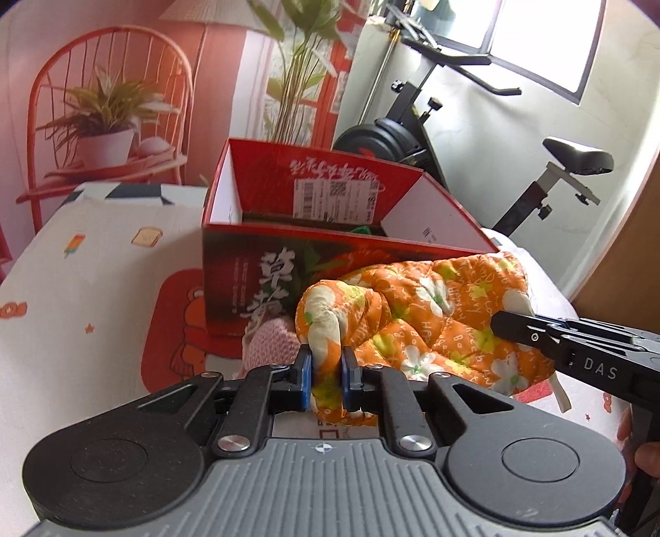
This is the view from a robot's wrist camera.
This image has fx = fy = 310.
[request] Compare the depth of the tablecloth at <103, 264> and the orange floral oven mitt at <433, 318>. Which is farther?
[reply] the tablecloth
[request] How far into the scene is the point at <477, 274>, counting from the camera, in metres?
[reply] 0.215 metres
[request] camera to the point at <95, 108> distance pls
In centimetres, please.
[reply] 44.8 centimetres
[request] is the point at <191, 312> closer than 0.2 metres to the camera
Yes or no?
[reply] no
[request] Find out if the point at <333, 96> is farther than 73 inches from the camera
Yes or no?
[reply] no
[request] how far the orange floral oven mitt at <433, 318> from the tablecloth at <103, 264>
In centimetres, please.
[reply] 37.6 centimetres
